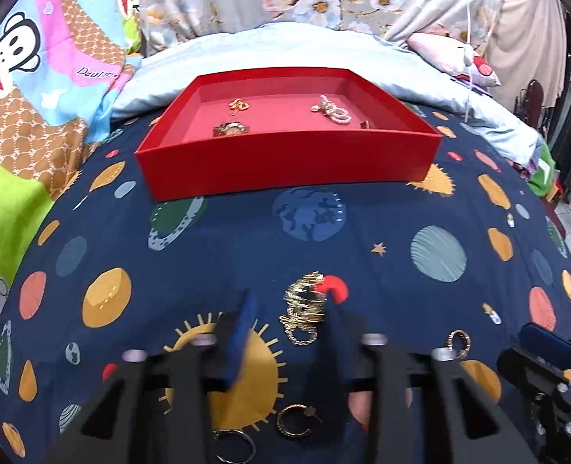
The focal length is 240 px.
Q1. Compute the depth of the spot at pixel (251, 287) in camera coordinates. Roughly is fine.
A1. The spot at pixel (251, 287) appears at a camera distance of 131 mm.

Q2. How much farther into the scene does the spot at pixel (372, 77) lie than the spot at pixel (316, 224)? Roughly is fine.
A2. Depth-wise, the spot at pixel (372, 77) exceeds the spot at pixel (316, 224) by 174 mm.

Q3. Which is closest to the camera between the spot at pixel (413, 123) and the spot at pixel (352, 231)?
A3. Between the spot at pixel (413, 123) and the spot at pixel (352, 231), the one that comes first in depth is the spot at pixel (352, 231).

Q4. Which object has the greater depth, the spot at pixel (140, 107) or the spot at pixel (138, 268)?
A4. Of the pair the spot at pixel (140, 107) and the spot at pixel (138, 268), the one farther out is the spot at pixel (140, 107).

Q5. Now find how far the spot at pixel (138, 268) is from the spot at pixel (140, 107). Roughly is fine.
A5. The distance of the spot at pixel (140, 107) from the spot at pixel (138, 268) is about 317 mm.

